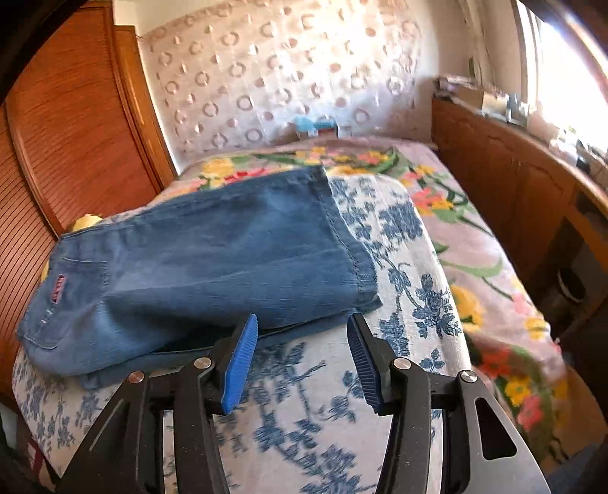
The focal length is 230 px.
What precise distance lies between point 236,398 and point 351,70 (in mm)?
2016

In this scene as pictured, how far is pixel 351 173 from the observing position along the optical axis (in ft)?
3.20

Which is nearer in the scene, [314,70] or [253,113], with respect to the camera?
[314,70]

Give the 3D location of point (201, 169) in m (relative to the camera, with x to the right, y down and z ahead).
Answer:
(-0.566, -0.528, 1.234)

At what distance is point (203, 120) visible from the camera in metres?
1.74

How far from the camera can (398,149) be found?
114.4 cm

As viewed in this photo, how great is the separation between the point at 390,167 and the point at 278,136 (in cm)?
119.5

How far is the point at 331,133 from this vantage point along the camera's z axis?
1.66 m

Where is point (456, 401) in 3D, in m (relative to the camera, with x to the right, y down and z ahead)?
(0.052, 0.047, 0.060)

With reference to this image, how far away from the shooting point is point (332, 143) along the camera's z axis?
126.3 centimetres

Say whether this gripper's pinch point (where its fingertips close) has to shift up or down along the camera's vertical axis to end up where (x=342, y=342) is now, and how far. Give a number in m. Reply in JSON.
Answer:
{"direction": "down", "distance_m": 0.026}

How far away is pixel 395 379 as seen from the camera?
7.3 centimetres

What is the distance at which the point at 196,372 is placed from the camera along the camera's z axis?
71 mm

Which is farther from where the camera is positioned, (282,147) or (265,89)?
(265,89)

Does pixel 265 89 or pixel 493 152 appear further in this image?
pixel 265 89

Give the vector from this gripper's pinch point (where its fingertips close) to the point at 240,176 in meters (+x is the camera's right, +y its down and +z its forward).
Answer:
(-0.288, -0.444, 0.952)

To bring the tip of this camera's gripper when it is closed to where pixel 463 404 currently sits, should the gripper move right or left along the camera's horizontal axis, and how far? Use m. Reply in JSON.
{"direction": "right", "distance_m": 0.050}

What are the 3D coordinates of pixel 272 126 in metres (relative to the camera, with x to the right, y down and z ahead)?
(-0.236, -1.111, 1.770)

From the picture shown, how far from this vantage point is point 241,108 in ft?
5.45

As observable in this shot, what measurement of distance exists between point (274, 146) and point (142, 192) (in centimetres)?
116.3

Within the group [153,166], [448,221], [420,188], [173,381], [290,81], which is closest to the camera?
[173,381]

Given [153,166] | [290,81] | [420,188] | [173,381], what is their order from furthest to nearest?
[290,81] > [153,166] > [420,188] > [173,381]

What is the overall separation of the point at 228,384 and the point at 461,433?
7.6 cm

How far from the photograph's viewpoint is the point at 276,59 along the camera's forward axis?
4.470 ft

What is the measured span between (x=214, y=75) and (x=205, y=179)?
1.16 meters

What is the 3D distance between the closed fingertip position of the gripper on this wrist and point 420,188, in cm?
90.5

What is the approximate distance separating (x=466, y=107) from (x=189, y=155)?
2.31m
